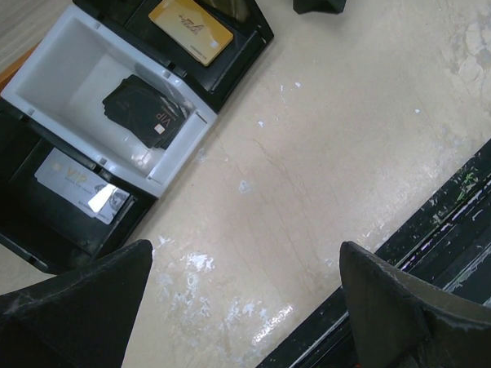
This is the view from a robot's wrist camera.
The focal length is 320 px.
Work out how far the black card at pixel x=145, y=117 is from the camera's viewpoint. Tell me briefly.
=> The z-distance from the camera to the black card at pixel x=145, y=117 is 39.6cm.
How far forward is the silver card at pixel x=85, y=184, measured from the fingertips along where the gripper points? Tell me briefly.
=> The approach-axis offset between the TCP and the silver card at pixel x=85, y=184 is 19.4cm.
How close are the fingertips to the gold-tan card at pixel x=190, y=29, distance-wise? Tell me briefly.
=> From the end effector fingertips to the gold-tan card at pixel x=190, y=29 it is 35.4cm.
Give the lateral move that would center the gripper on the silver card at pixel x=85, y=184. Tell me briefly.
=> Measured left/right from the fingertips, the silver card at pixel x=85, y=184 sits 21.2cm to the left.
Which way to the black card at pixel x=145, y=117 from the tool tip, left or right? Tell me briefly.
=> The black card at pixel x=145, y=117 is positioned to the gripper's left.
